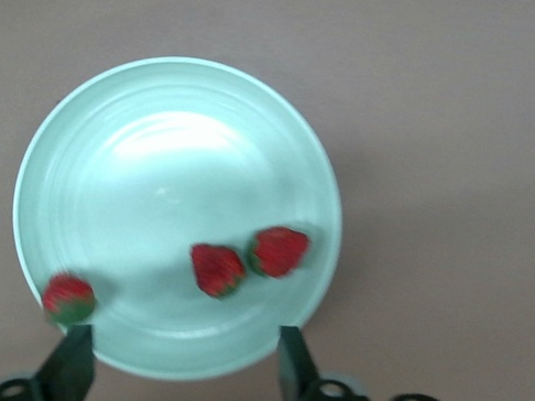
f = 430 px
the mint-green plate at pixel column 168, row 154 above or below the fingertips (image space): above
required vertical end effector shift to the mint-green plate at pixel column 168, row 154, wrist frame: up 7 centimeters
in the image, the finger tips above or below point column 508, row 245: below
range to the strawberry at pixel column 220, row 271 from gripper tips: 10 centimeters
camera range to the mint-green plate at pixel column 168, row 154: 27 centimeters
